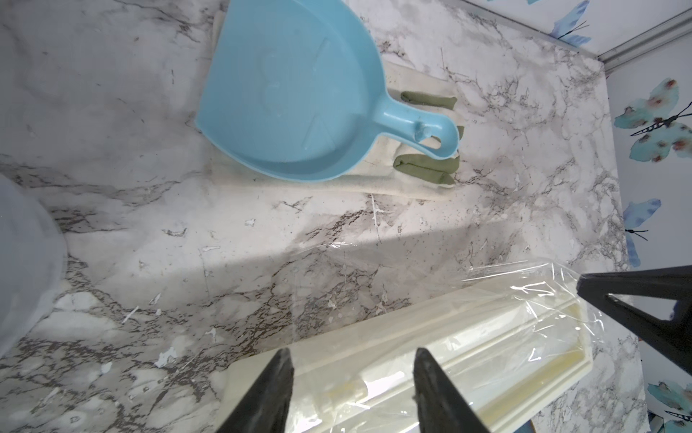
Tell me which of the spot at pixel (508, 159) and the spot at pixel (418, 357) sits nearer to the lens.
=> the spot at pixel (418, 357)
From the camera, how far is the spot at pixel (555, 132)? No need to be exact.
=> 409 mm
does the camera sit more than 62 mm from the spot at pixel (115, 351)
=> yes
